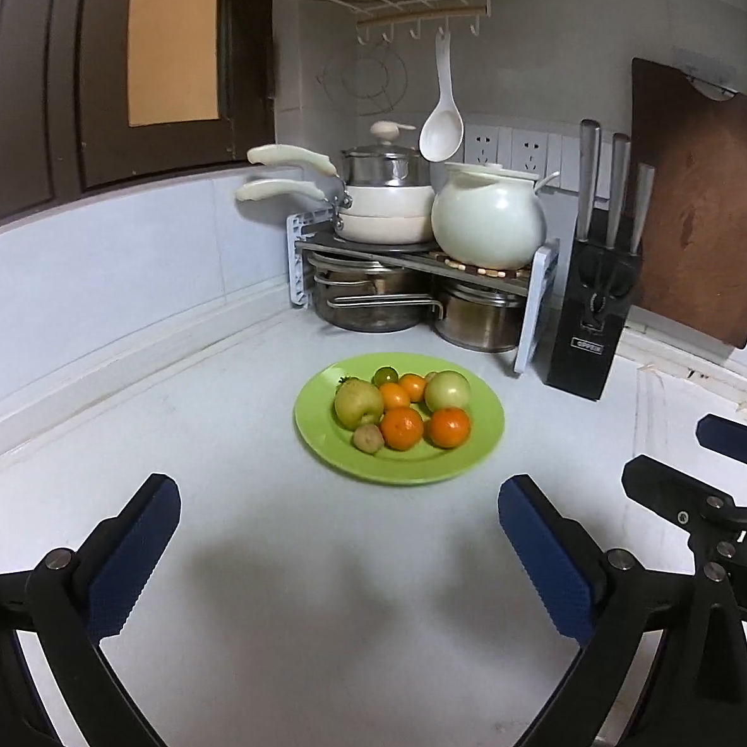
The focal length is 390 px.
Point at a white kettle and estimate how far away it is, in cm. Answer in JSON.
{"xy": [489, 221], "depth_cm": 40.6}
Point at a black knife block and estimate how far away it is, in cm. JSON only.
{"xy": [601, 286], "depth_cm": 35.8}
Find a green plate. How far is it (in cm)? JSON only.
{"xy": [425, 463], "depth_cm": 33.7}
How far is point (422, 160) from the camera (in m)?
0.510
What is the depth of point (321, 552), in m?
0.273
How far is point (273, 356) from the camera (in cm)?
53.5
